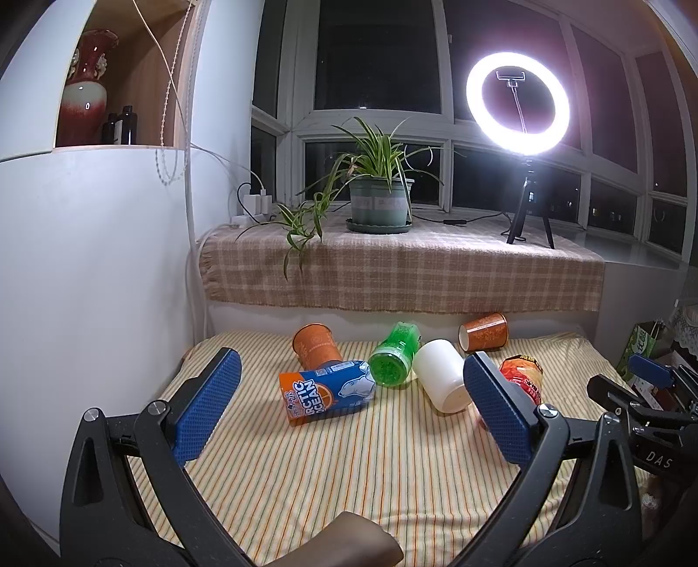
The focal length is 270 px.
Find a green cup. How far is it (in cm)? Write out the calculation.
Pixel: (391, 359)
Edge pixels: (380, 344), (412, 363)
Size in pixels = sqrt((412 - 380)^2 + (363 - 344)^2) = 37 px
Physical size ≈ 5.4 cm
Distance = focal length * physical size / size in pixels = 270 * 5.4 / 37 = 39.4 cm
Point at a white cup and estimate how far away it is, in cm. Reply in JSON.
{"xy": [437, 365], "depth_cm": 33.5}
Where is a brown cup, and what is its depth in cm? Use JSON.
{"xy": [313, 343], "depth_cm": 39.6}
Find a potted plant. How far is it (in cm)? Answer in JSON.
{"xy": [374, 174], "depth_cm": 51.3}
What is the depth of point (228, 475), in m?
0.22
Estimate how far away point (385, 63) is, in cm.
94.5
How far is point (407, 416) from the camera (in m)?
0.32
